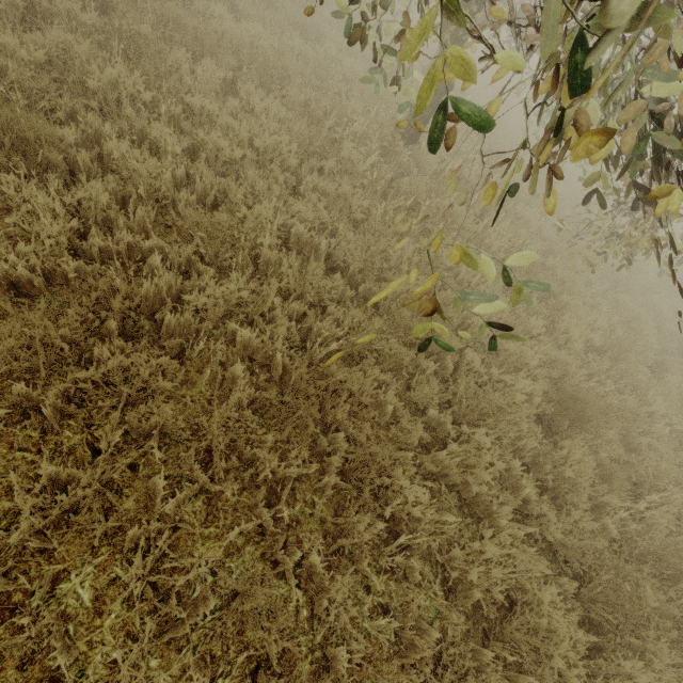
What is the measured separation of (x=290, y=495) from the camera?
2.87 meters

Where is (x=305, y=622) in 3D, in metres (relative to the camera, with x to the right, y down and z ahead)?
(-0.26, 2.02, 2.46)

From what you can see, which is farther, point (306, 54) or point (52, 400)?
point (306, 54)

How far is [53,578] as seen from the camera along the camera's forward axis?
204cm

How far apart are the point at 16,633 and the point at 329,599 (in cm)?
183

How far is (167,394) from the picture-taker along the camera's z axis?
8.30 ft

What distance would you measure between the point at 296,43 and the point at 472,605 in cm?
1014

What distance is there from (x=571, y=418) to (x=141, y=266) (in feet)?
19.2

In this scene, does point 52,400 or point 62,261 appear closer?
point 52,400

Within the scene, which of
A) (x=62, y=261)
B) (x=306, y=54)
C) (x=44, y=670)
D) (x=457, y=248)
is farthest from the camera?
(x=306, y=54)

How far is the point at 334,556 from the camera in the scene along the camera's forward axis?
277 cm

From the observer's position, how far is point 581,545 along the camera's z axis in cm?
356

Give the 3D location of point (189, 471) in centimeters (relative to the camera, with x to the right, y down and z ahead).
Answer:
(-114, 97, 255)

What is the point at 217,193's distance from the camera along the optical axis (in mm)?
3975

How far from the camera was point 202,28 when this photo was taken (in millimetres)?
5691

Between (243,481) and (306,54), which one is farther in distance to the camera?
(306,54)

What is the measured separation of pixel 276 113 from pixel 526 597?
689cm

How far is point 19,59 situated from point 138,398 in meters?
3.85

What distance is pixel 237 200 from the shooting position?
4.28m

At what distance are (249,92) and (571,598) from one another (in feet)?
26.0

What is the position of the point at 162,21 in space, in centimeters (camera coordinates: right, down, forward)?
(-268, -480, 512)

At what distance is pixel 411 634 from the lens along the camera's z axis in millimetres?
2670

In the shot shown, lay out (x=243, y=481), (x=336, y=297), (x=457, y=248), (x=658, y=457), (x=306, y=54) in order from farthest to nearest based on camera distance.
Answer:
(x=306, y=54)
(x=658, y=457)
(x=336, y=297)
(x=243, y=481)
(x=457, y=248)
